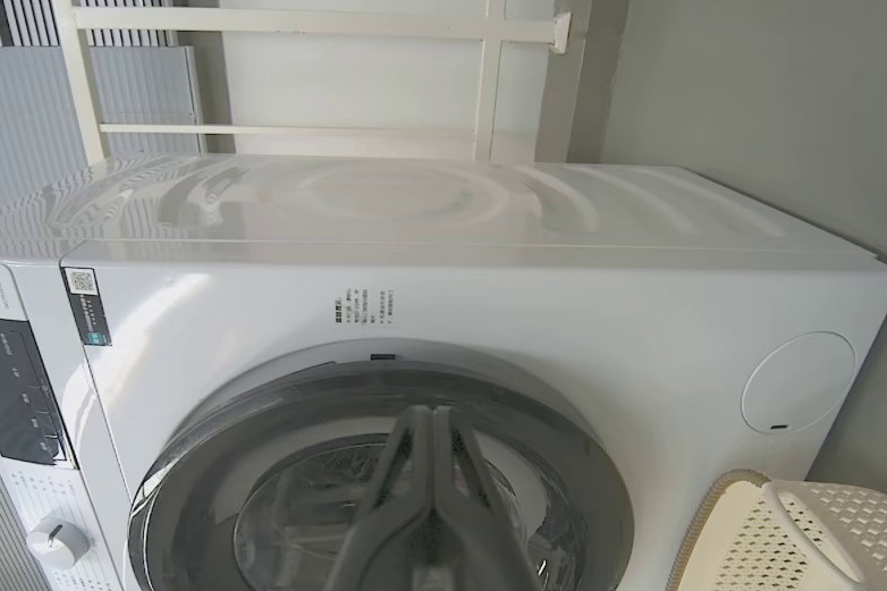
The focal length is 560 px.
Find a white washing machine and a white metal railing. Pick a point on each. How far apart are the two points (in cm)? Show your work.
White washing machine: at (207, 309), depth ~ 41.9 cm
White metal railing: at (489, 28), depth ~ 93.6 cm
Gap across the image ~ 56.8 cm
Depth gap = 93.6 - 41.9 = 51.7 cm
Straight-line distance = sqrt(gap across the image**2 + depth gap**2) = sqrt(56.8**2 + 51.7**2) = 76.8 cm
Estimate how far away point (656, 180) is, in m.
0.630
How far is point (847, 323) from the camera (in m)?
0.434
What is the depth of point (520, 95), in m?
1.027
